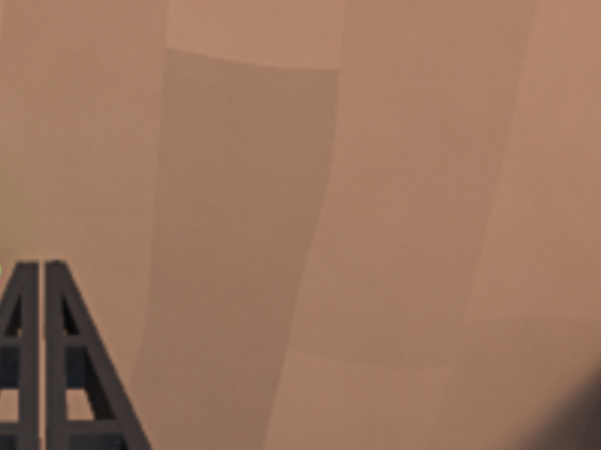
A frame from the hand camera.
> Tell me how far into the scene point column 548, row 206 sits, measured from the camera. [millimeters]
around 222 millimeters
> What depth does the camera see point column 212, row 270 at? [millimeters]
around 210 millimeters
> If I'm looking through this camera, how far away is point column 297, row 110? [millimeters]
around 199 millimeters
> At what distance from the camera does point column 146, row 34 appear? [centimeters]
around 18.5 centimeters
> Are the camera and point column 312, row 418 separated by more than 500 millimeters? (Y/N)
N
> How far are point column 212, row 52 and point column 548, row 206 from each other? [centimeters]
around 7.8 centimeters
